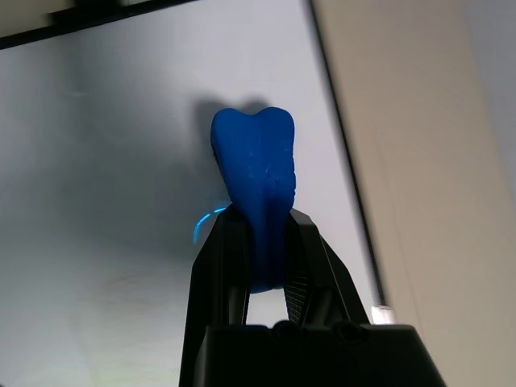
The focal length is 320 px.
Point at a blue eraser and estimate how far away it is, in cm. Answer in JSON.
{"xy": [256, 172], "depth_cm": 11.6}
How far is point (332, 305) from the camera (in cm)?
8.4
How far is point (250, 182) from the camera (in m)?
0.115
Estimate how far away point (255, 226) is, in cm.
11.4
